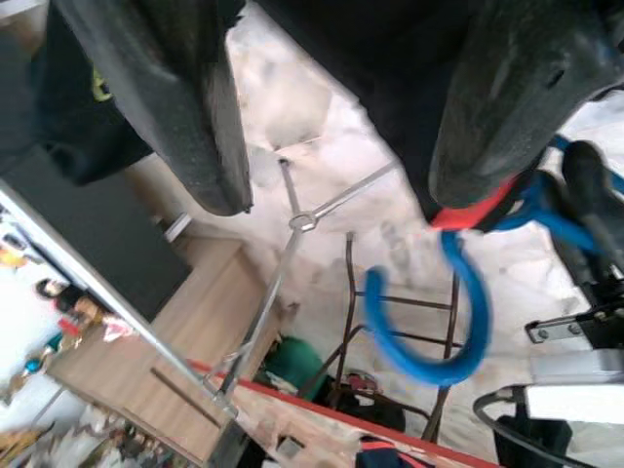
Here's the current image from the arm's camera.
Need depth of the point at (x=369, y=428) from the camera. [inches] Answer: Approx. 35.5 inches
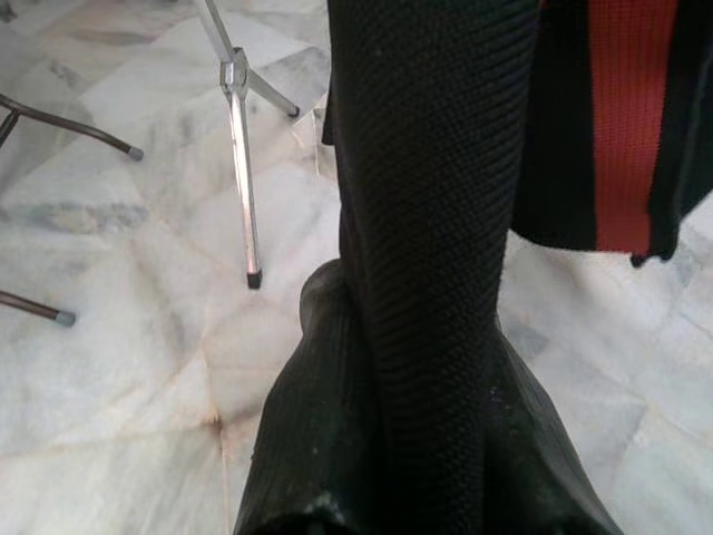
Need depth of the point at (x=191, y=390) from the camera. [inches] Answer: Approx. 29.6 inches
